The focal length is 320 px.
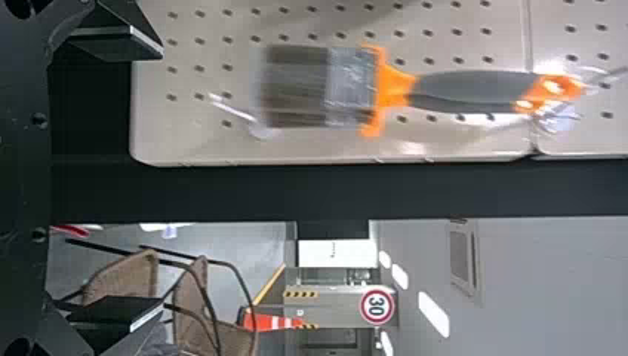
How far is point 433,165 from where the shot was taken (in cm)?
34.1

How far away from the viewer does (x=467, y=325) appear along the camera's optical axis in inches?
123.92

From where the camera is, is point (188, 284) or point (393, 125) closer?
point (393, 125)

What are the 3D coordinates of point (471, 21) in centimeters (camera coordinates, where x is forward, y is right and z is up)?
(31.9, 15.3, 15.5)

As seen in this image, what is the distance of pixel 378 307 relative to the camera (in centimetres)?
448.2

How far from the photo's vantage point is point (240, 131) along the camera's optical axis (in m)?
0.322

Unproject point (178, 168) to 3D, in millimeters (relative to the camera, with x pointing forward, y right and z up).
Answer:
(346, -152, 9)

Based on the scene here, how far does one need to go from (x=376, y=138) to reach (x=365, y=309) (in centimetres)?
462.3

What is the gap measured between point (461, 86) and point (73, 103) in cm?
38.6

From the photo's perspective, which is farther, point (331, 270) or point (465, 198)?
point (331, 270)

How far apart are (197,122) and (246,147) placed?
5.7cm

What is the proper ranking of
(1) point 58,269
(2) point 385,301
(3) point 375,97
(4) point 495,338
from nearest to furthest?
(3) point 375,97 < (1) point 58,269 < (4) point 495,338 < (2) point 385,301

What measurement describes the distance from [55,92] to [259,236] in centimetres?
494.8

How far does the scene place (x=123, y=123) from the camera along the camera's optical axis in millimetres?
342

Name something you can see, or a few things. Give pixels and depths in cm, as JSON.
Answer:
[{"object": "paintbrush", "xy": [467, 91], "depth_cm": 22.5}]

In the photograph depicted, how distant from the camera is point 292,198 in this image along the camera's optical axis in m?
0.345

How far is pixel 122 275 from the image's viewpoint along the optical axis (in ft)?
3.818

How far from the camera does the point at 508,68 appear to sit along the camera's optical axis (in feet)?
1.035
